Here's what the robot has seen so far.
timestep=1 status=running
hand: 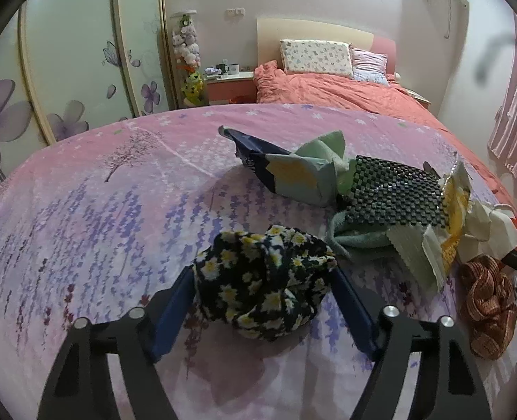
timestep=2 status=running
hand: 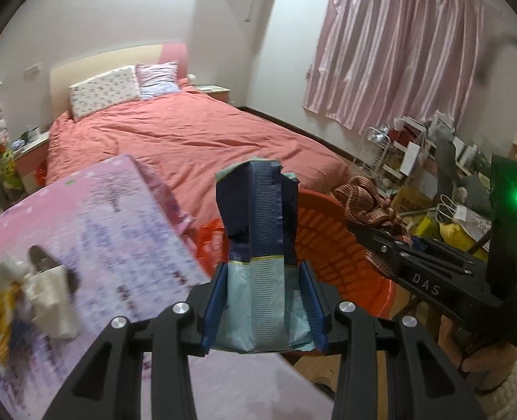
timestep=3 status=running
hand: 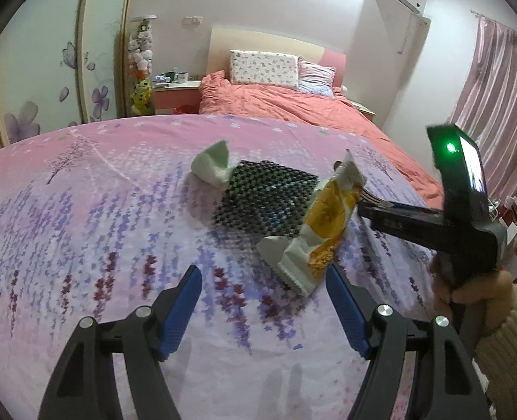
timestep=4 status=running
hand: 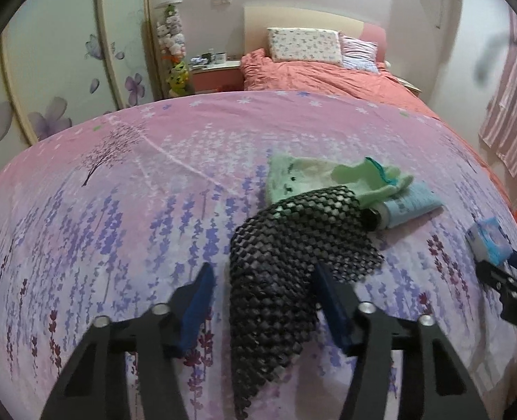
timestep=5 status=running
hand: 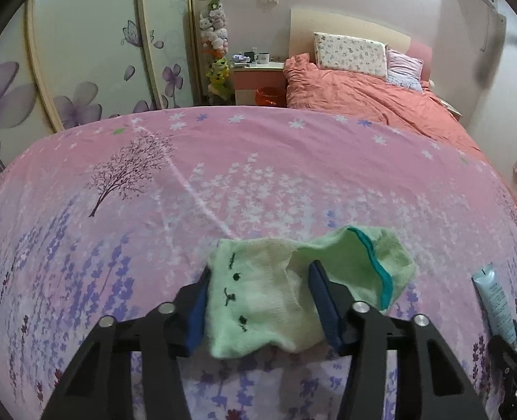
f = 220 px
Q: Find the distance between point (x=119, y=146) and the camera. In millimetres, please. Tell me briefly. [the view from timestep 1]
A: Maybe 287 mm.
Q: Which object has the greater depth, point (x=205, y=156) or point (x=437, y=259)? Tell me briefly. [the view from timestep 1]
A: Point (x=205, y=156) is deeper.
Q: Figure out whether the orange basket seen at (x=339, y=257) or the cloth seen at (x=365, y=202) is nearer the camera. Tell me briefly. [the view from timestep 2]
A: The cloth, it seems.
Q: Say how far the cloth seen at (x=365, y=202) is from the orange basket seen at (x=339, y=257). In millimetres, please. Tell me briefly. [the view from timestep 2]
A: approx 242 mm
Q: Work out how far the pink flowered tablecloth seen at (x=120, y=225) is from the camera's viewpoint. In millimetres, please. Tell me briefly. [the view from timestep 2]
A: About 246 mm.
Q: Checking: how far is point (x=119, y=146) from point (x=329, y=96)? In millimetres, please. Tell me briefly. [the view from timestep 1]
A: Somewhere around 1285 mm.
